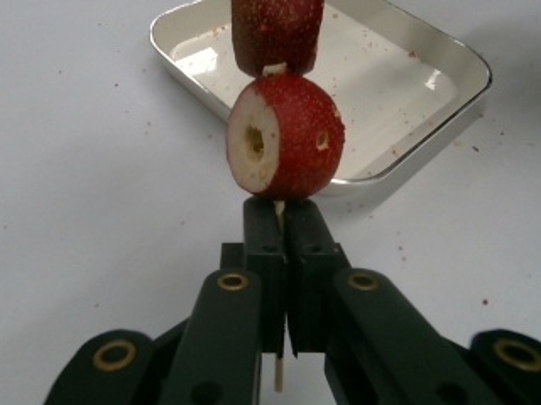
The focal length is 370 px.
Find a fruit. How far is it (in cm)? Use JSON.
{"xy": [286, 130], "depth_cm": 6.9}
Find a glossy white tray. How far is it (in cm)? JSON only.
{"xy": [406, 80], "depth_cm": 21.6}
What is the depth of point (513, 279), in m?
0.149
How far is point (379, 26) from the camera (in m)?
0.240
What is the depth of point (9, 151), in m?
0.164
